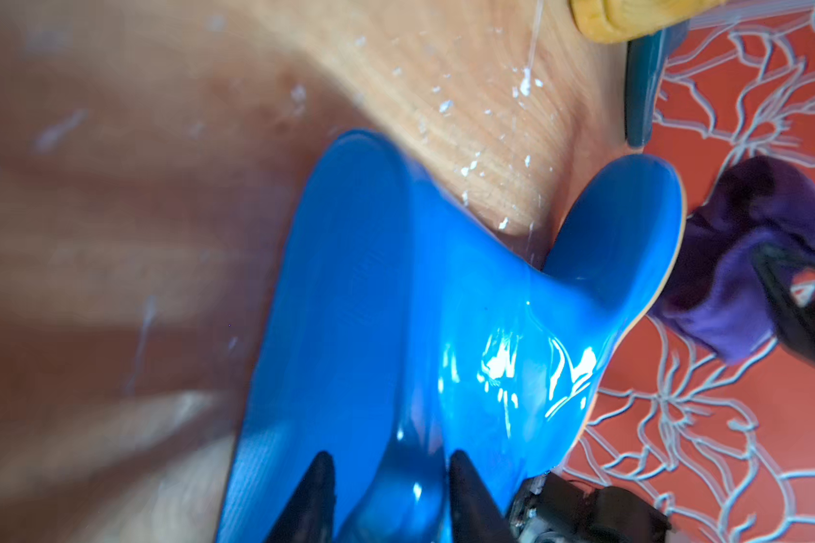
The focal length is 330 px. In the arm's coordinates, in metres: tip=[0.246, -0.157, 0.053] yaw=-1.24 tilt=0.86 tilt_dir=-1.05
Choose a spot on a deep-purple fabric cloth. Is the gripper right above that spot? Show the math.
Deep-purple fabric cloth: pixel (764, 205)
Spot straight below the gripper: (389, 466)
Offset right in the image ≈ 0.321 m
Offset up in the image ≈ 0.048 m
Image right, in the arm's axes = (cos(yaw), sin(yaw)) = (cos(-1.24), sin(-1.24)) = (0.325, -0.946)
Image up, in the arm's axes = (-sin(yaw), cos(yaw)) = (0.946, 0.325)
Move = offset right × image right + offset up × image up = 0.321 × (0.325, -0.946) + 0.048 × (0.946, 0.325) = (0.150, -0.288) m
Target = tip + move = (0.246, -0.157) + (0.150, -0.288) = (0.396, -0.445) m
Length of the move = √(0.150² + (-0.288)²) = 0.325 m
Lined up (within 0.02 m)? 0.325 ≥ 0.02, so no
